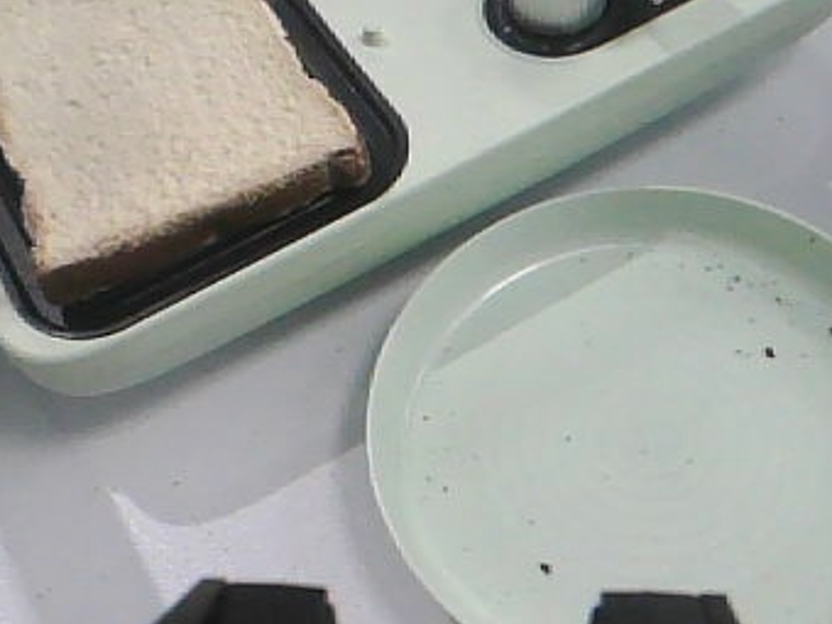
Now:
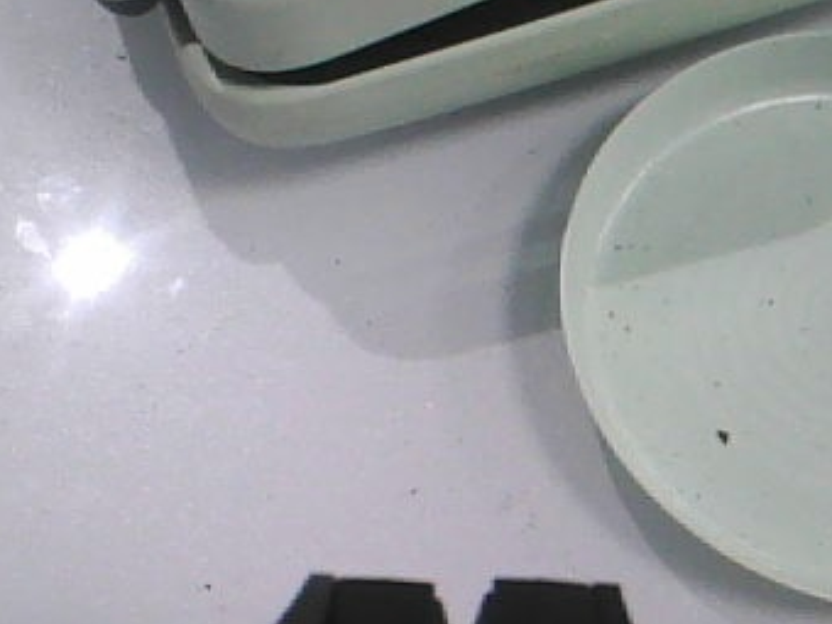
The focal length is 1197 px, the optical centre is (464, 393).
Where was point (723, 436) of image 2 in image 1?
[545, 568]
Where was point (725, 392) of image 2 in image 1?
[541, 528]
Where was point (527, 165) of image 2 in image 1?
[336, 362]
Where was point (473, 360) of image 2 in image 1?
[311, 547]
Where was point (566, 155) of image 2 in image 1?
[370, 347]
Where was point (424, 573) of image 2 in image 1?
out of view
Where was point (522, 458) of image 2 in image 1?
out of view
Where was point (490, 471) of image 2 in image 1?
out of view
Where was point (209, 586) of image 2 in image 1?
out of view
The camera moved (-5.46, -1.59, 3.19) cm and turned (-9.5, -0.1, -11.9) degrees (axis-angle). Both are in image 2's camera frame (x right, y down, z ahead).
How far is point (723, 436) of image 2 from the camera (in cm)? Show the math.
Same point in image 1: (545, 568)
Lens distortion: small
Without the rotation = (545, 568) rotated by (9.5, 0.1, 11.9) degrees = (529, 383)
Parallax in x = 529 - 723 = -194 px
Pixels from centre = 529 - 464 = 65 px
Depth = (focal length * move right - pixels from centre * move ahead) / parallax = (1197 * (-5.46) - 65 * 3.19) / (-194) = (-6535.62 - 207.35) / (-194) = -6742.97 / (-194) = 34.8 cm
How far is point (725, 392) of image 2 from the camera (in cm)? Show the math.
Same point in image 1: (541, 528)
Lens distortion: small
Without the rotation = (541, 528) rotated by (9.5, 0.1, 11.9) degrees = (534, 343)
Parallax in x = 534 - 725 = -191 px
Pixels from centre = 534 - 464 = 70 px
Depth = (focal length * move right - pixels from centre * move ahead) / parallax = (1197 * (-5.46) - 70 * 3.19) / (-191) = (-6535.62 - 223.3) / (-191) = -6758.92 / (-191) = 35.4 cm
